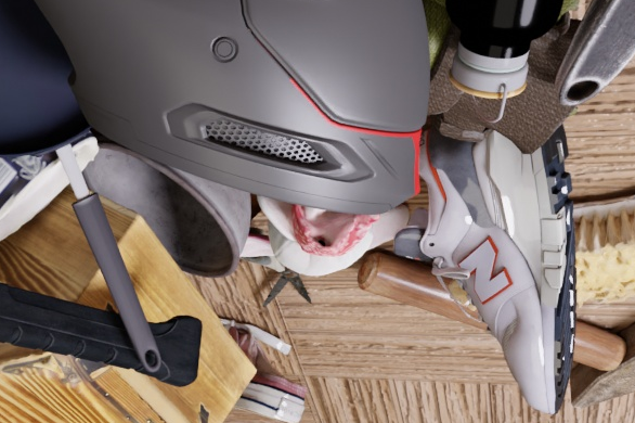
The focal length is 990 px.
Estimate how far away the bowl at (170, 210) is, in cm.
74.4
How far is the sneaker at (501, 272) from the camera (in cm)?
74.6
